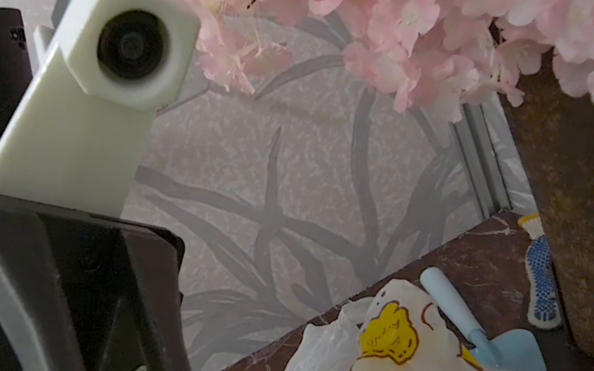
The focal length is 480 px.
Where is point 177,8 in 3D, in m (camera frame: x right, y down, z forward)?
(-0.036, -0.047, 0.139)

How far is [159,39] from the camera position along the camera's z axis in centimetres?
14.2

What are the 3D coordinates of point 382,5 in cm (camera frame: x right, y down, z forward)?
(4.7, -10.1, 31.8)

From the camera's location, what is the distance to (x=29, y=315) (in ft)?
0.333

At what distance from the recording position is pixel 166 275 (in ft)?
0.479

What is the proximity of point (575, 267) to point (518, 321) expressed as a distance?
12.0 centimetres

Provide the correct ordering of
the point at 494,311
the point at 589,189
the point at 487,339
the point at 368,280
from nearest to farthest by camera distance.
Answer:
the point at 589,189
the point at 487,339
the point at 494,311
the point at 368,280

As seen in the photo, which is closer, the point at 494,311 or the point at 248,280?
the point at 494,311

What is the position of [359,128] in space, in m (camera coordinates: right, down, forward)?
(0.076, -0.071, 0.701)

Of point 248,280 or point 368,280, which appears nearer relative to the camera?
point 248,280

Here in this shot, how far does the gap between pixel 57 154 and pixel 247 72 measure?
0.651ft

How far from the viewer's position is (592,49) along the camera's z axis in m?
0.285

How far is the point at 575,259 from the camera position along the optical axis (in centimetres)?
40.7

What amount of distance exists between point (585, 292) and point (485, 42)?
0.699 feet

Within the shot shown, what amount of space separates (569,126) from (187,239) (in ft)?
1.462

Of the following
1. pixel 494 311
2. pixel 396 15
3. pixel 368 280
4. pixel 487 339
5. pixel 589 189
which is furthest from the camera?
pixel 368 280

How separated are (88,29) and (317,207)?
0.581 metres

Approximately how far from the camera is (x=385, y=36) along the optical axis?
0.331 metres

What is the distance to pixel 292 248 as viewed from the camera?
0.697 m

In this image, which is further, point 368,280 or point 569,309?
point 368,280

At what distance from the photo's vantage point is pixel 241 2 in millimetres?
348

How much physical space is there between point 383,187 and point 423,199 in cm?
6.5

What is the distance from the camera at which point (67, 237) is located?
0.459ft
